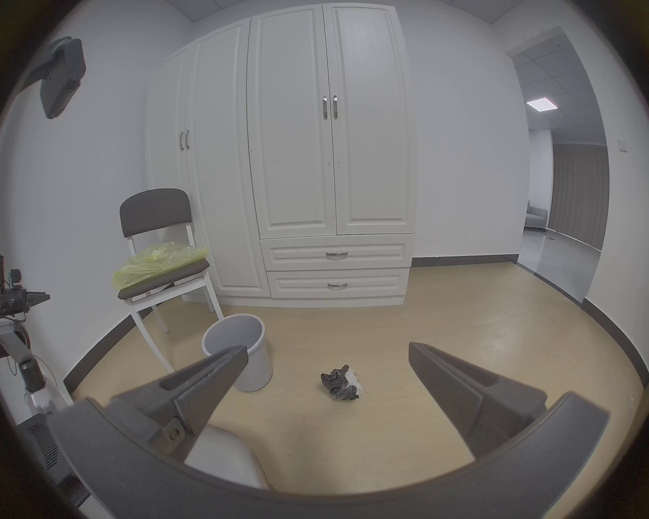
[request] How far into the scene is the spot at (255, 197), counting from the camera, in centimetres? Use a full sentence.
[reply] The spot at (255, 197) sits 80.5 cm from the camera.
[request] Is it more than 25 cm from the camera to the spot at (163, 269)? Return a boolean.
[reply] true
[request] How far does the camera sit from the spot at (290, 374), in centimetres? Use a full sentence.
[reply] The estimated depth of the spot at (290, 374) from the camera is 62.3 cm.
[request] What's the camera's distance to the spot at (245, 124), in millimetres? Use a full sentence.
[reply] Seen from the camera, the spot at (245, 124) lies at a depth of 664 mm.
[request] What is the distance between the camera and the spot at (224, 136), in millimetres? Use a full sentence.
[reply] The spot at (224, 136) appears at a camera distance of 685 mm.
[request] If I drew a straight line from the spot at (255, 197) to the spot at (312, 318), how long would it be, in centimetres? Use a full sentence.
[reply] distance from the spot at (255, 197) to the spot at (312, 318) is roughly 71.0 cm
